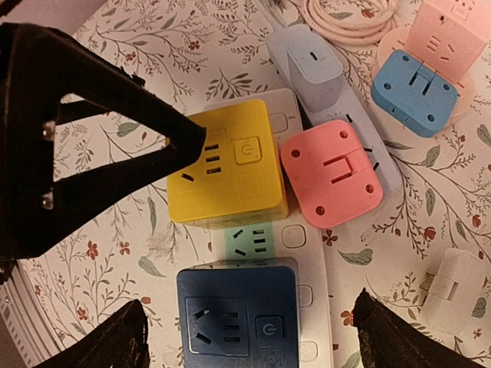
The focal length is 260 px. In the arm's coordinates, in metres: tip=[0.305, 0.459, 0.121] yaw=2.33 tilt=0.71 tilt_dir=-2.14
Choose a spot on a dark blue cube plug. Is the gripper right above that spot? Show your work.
Dark blue cube plug: pixel (238, 314)
Spot straight below the gripper: (258, 305)
Error right in the image ≈ -0.010 m
Error up in the image ≈ -0.005 m
Image right, in the arm's axes = (cos(yaw), sin(yaw)) = (cos(2.33), sin(2.33)) = (-0.688, 0.725)
Image up, in the arm's axes = (-sin(yaw), cos(yaw)) = (-0.725, -0.688)
Move = error right * image right + error up * image up = -0.010 * (-0.688, 0.725) + (-0.005) * (-0.725, -0.688) = (0.011, -0.004) m
New position = tip + move = (0.305, 0.459) + (0.011, -0.004) = (0.316, 0.455) m
Distance to move = sqrt(0.011^2 + (-0.004)^2) = 0.012 m
Lined up (within 0.02 m)? 0.012 < 0.02, so yes
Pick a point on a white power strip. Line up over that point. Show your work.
White power strip: pixel (311, 253)
Spot straight below the gripper: (258, 305)
Error right in the image ≈ 0.026 m
Error up in the image ≈ 0.022 m
Image right, in the arm's axes = (cos(yaw), sin(yaw)) = (cos(2.33), sin(2.33)) = (-0.688, 0.725)
Image up, in the arm's axes = (-sin(yaw), cos(yaw)) = (-0.725, -0.688)
Move = error right * image right + error up * image up = 0.026 * (-0.688, 0.725) + 0.022 * (-0.725, -0.688) = (-0.034, 0.004) m
New position = tip + move = (0.305, 0.459) + (-0.034, 0.004) = (0.271, 0.463) m
Distance to move = sqrt((-0.034)^2 + 0.004^2) = 0.034 m
Lined up before moving (within 0.02 m)? 0.034 >= 0.02, so no
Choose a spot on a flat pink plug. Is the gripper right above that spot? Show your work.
Flat pink plug: pixel (330, 184)
Spot straight below the gripper: (258, 305)
Error right in the image ≈ 0.040 m
Error up in the image ≈ 0.064 m
Image right, in the arm's axes = (cos(yaw), sin(yaw)) = (cos(2.33), sin(2.33)) = (-0.688, 0.725)
Image up, in the arm's axes = (-sin(yaw), cos(yaw)) = (-0.725, -0.688)
Move = error right * image right + error up * image up = 0.040 * (-0.688, 0.725) + 0.064 * (-0.725, -0.688) = (-0.074, -0.015) m
New position = tip + move = (0.305, 0.459) + (-0.074, -0.015) = (0.231, 0.444) m
Distance to move = sqrt((-0.074)^2 + (-0.015)^2) = 0.076 m
Lined up (within 0.02 m)? 0.076 >= 0.02, so no
